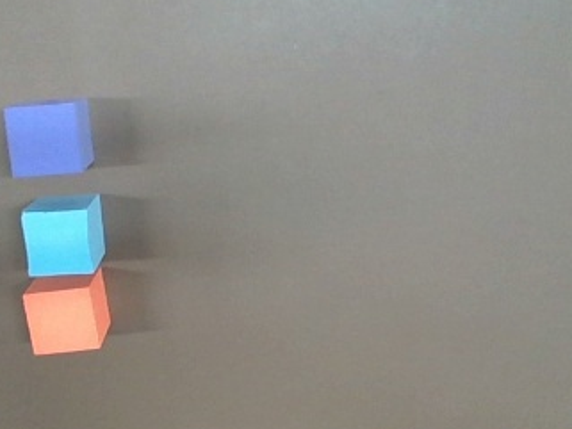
(1) Considering only the image's vertical axis, to reach the blue block near (47, 132), which way does the orange block near (66, 307) need to move?
Solution: up
(2) Left or right: in which direction does the orange block near (66, 307) need to move to be horizontally centred, with the camera kept still?
Solution: right
(3) The gripper's maximum opening is 3 centimeters. Is the blue block near (47, 132) narrow enough to go between the fingers? Return a boolean.
Solution: false
